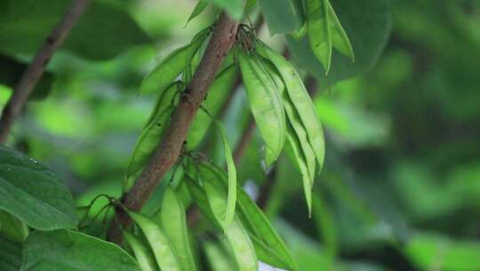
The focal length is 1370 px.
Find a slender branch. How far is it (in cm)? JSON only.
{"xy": [177, 126], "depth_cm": 85.5}
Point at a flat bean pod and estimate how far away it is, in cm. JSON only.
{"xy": [300, 102], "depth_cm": 84.3}
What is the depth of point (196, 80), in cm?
84.3
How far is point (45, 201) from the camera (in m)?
0.845
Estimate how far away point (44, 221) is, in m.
0.818
